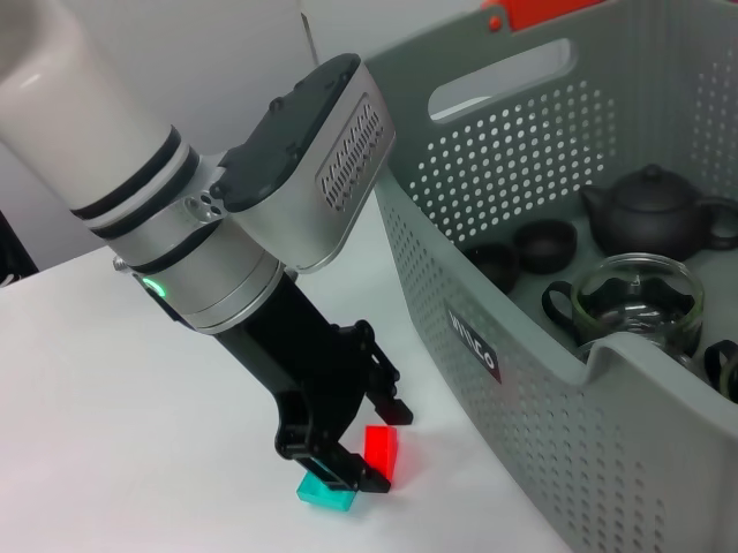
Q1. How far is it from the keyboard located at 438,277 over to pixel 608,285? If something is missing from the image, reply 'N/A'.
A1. N/A

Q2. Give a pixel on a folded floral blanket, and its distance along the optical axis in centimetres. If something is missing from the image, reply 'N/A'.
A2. N/A

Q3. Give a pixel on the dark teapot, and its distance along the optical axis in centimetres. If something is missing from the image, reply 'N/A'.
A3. 652,213, 48.4 cm

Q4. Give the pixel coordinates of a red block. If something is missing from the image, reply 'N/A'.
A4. 379,455

